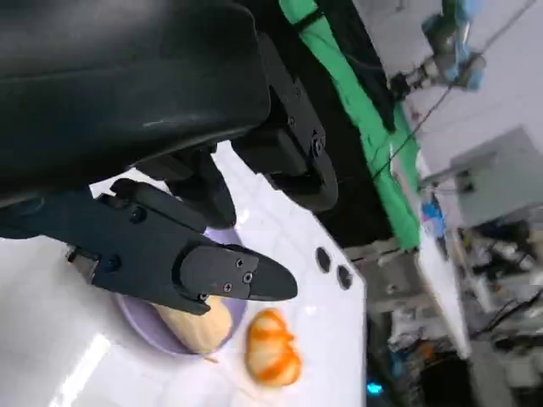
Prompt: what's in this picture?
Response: a black gripper reaching over a purple dish on a white tabletop, with an orange and white object next to it and a cluttered workspace behind.

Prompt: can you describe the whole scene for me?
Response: a black robot gripper hangs over a shiny white surface, partly covering a round purple dish with a pale yellowish object in it. an orange and white object sits beside the dish. the blurry background has a green strip, another robot arm and some clutter.

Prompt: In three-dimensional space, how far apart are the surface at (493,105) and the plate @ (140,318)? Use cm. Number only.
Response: 172.9

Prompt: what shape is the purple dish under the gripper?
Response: round, like a circle

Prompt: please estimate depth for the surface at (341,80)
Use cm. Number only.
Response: 89.4

